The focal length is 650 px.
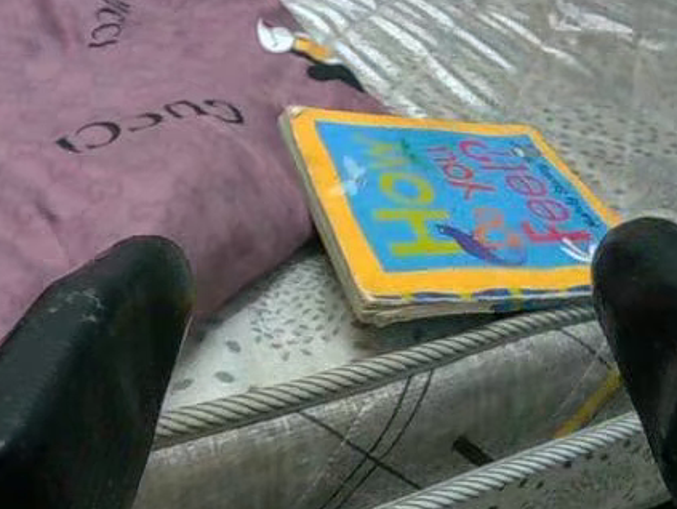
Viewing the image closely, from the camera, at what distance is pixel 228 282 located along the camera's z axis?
0.277m

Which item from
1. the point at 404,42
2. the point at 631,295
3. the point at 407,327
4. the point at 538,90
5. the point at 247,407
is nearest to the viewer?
the point at 631,295

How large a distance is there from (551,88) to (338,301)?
0.356 meters

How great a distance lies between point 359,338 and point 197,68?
269mm

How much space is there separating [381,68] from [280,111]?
0.196 m

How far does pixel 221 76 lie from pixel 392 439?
0.291 metres

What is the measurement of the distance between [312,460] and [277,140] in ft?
0.561

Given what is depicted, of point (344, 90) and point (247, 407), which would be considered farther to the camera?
point (344, 90)

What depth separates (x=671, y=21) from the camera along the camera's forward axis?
0.773 m

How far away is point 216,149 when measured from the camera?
29.8 centimetres

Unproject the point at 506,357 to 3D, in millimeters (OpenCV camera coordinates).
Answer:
(76, 47, 296)

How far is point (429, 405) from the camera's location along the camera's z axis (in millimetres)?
283

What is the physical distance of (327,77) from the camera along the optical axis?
485 mm

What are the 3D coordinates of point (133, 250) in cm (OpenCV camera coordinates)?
(-2.8, -0.1, 9.1)

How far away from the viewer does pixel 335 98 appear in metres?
0.446

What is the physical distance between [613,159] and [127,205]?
13.92 inches

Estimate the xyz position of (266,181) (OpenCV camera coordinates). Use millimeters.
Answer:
(-34, -34, 310)

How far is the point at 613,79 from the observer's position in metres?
0.590

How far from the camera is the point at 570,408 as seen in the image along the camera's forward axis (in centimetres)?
32.0

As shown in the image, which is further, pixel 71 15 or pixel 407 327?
pixel 71 15

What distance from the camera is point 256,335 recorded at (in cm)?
28.3

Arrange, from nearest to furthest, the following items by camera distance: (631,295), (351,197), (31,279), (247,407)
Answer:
(631,295)
(31,279)
(247,407)
(351,197)
